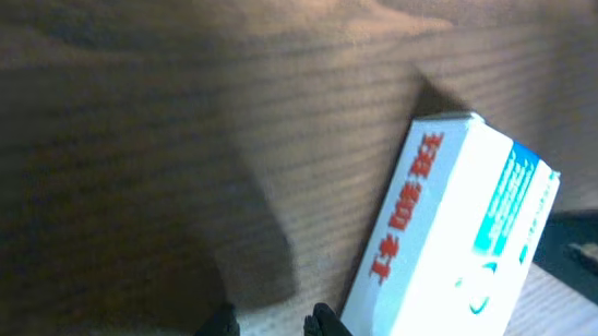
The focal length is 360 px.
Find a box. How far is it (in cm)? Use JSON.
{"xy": [439, 279], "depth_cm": 9.8}
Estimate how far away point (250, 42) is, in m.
0.091
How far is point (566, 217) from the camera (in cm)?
13.0
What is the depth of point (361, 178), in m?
0.114
